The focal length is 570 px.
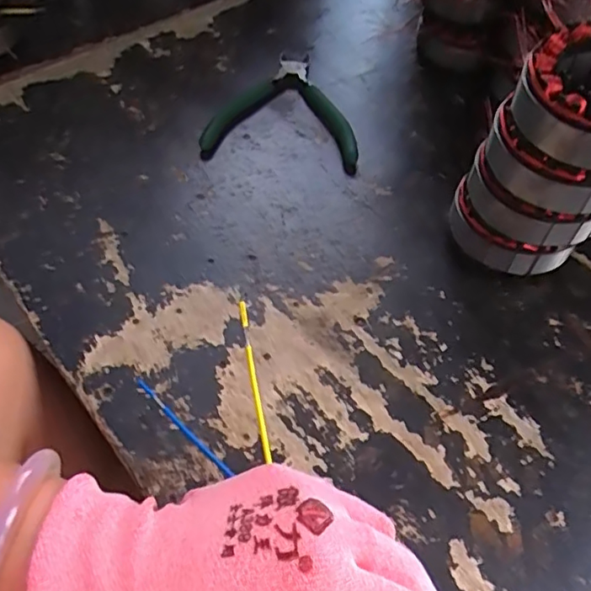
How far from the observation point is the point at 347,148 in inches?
17.99

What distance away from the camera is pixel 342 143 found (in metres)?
0.461

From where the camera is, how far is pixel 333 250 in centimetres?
40.9

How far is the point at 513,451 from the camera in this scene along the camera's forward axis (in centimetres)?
32.3

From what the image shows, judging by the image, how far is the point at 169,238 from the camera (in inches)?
16.09

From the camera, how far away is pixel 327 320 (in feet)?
1.217

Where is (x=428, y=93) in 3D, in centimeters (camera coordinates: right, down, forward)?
(12.3, -18.7, 52.1)

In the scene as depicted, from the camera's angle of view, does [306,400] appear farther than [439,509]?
Yes

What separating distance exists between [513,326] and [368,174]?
168mm

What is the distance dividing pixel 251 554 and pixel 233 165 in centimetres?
32.3

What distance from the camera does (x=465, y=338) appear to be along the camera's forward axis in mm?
368

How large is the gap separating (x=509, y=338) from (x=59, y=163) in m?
0.366

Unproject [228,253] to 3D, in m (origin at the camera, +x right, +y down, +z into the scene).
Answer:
(-0.048, -0.030, 0.403)

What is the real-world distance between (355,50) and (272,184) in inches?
7.56

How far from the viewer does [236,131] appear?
1.581ft

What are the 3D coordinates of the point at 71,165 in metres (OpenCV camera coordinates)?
(-0.181, -0.105, 0.456)

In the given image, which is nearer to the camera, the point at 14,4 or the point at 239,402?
the point at 239,402

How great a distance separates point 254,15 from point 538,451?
1.648ft

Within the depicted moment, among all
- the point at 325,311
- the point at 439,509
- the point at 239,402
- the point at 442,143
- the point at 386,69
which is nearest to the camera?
the point at 439,509

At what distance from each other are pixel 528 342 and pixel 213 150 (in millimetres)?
281

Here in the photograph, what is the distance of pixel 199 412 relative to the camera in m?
0.331

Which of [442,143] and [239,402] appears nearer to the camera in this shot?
[239,402]

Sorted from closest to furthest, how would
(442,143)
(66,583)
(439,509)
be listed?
1. (66,583)
2. (439,509)
3. (442,143)
